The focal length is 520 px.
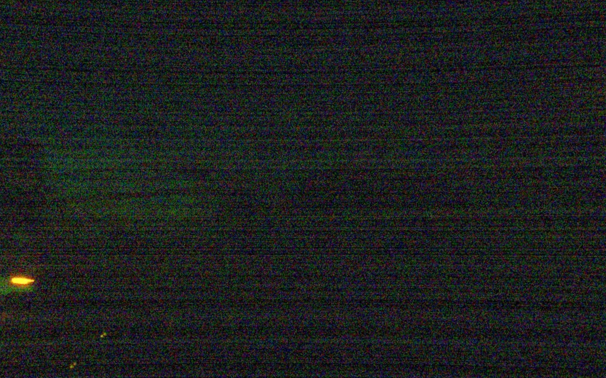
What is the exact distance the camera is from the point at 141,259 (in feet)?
50.9

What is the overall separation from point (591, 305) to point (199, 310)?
8291 mm

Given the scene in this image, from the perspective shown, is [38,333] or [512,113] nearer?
[38,333]

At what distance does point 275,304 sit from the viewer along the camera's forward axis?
12.5 metres

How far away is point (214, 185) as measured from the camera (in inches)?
624

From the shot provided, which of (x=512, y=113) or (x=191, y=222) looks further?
(x=191, y=222)

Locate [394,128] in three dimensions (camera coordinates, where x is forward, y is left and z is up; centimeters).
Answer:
(1332, -226, 143)

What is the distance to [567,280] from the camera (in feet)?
34.4

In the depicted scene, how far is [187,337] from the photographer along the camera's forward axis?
313 inches

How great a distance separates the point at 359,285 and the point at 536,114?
17.3ft

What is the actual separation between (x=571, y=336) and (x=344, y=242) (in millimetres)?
28806

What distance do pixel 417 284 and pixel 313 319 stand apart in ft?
9.60

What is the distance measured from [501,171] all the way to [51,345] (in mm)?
9955

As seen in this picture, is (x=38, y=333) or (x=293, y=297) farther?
(x=293, y=297)

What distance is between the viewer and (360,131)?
45.6ft

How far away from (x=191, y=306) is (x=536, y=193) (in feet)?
27.1

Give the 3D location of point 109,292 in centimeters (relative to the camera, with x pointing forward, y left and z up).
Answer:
(1537, 598, -308)

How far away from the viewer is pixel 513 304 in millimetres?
11673

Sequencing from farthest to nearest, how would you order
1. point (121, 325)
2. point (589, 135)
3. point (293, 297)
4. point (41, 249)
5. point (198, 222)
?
point (198, 222), point (293, 297), point (589, 135), point (41, 249), point (121, 325)

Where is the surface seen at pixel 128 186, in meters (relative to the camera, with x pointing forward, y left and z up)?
(17.53, 6.03, 0.10)

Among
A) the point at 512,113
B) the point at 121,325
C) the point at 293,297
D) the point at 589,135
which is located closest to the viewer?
the point at 121,325

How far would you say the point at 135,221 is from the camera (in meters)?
17.1

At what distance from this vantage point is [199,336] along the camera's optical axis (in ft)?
26.6
